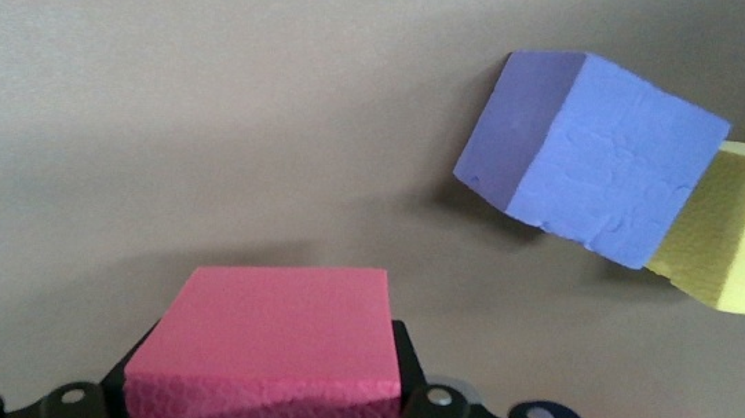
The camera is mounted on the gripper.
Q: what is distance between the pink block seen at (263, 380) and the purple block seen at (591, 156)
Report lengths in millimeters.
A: They're about 133 mm apart.
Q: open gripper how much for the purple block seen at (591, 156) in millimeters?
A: About 79 mm across.
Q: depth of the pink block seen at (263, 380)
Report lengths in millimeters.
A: About 111 mm from the camera.
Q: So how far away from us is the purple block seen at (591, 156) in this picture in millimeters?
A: Looks like 179 mm.
